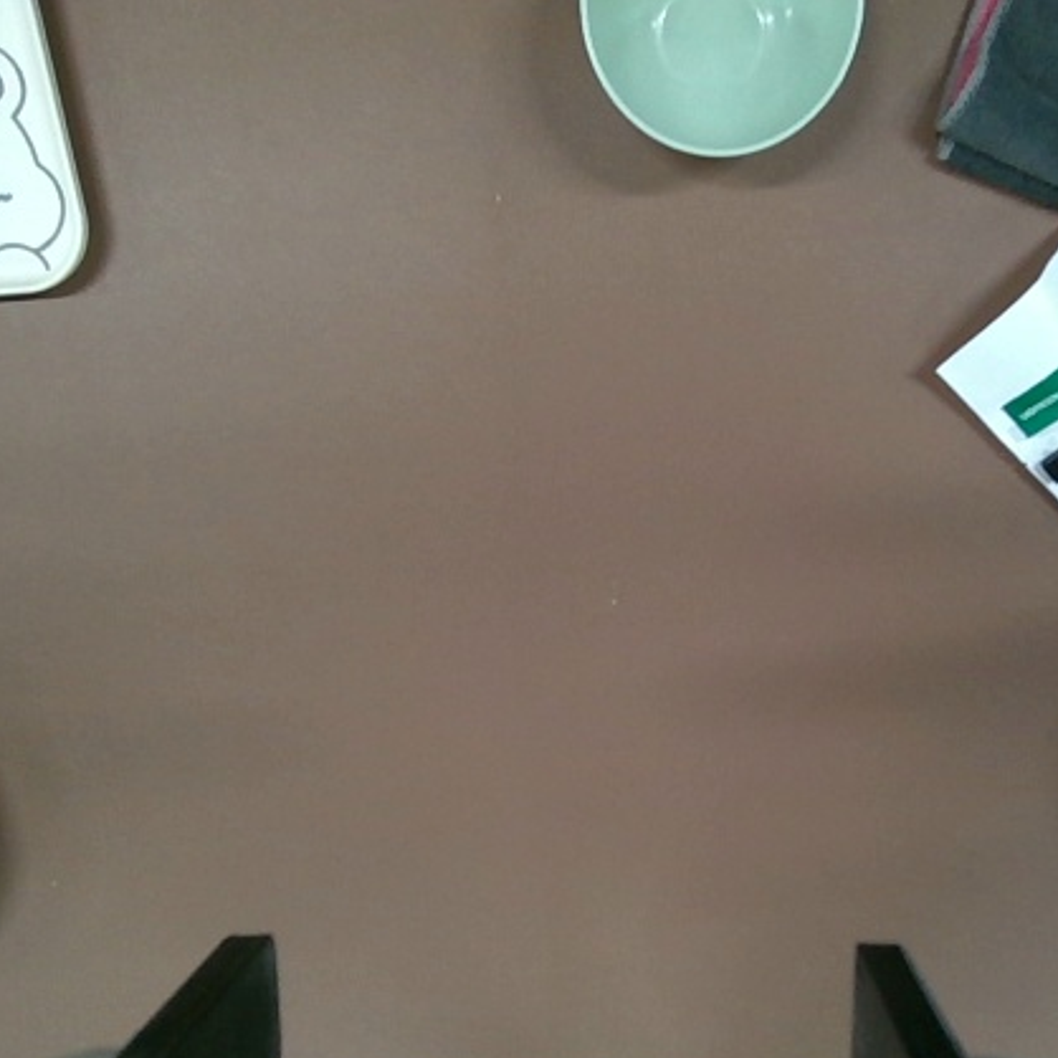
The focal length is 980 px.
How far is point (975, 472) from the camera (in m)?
0.525
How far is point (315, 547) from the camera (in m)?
0.524
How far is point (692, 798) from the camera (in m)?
0.576
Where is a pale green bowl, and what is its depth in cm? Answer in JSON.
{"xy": [720, 74], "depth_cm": 45.7}
